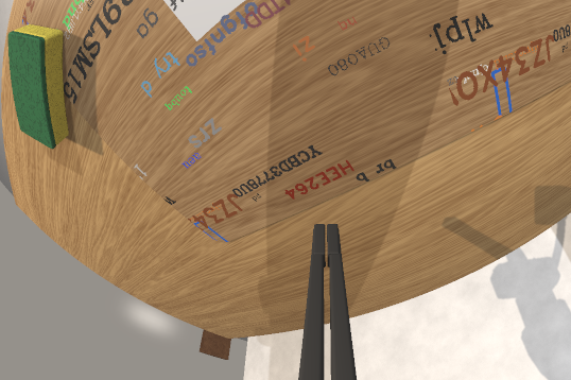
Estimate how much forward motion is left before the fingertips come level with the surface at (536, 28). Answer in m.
About 0.071 m.

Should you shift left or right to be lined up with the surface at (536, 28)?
Right, as far as I can tell.

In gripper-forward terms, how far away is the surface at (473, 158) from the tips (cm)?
Something like 7.5 cm.

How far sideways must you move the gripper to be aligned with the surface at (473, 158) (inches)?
About 5.0 in to the right.

